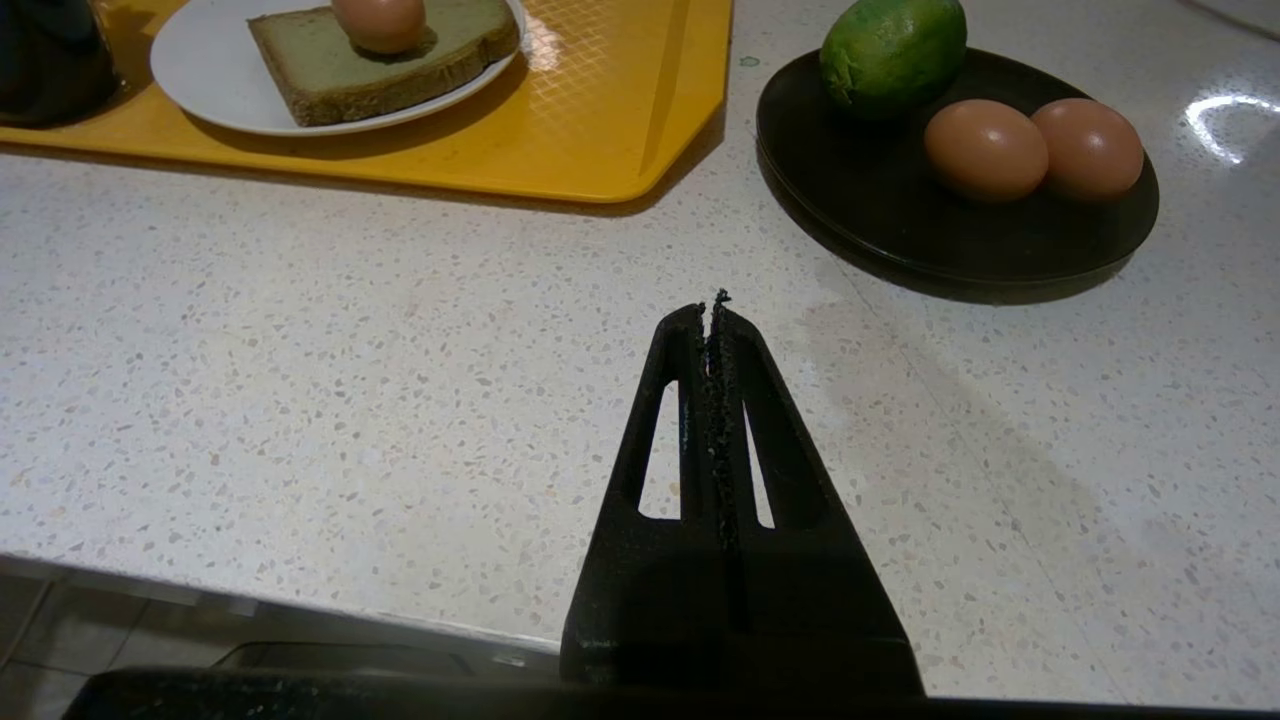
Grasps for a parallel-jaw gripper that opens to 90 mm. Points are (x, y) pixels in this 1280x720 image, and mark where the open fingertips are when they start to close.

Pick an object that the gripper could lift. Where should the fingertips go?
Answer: [[896, 142], [1061, 192]]

